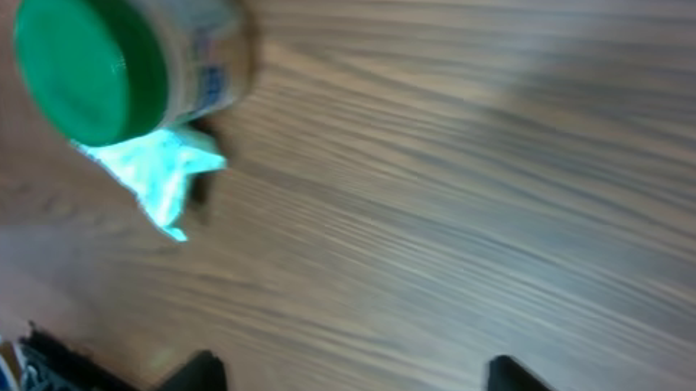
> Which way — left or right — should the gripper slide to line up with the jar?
Left.
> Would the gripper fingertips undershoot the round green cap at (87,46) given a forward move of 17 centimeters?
No.
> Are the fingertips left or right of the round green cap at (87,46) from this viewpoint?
Right.
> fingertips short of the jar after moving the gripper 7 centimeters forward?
Yes.
